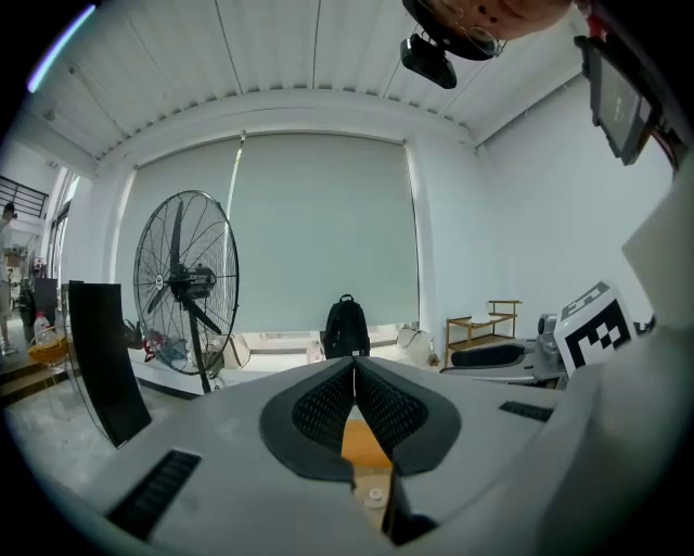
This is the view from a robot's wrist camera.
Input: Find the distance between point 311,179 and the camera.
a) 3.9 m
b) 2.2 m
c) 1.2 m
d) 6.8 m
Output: c)
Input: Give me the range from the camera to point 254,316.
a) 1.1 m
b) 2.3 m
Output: a)
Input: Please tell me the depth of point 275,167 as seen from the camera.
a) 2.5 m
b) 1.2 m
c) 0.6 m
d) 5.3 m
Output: b)
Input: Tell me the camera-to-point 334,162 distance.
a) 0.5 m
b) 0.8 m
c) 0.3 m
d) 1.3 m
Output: d)
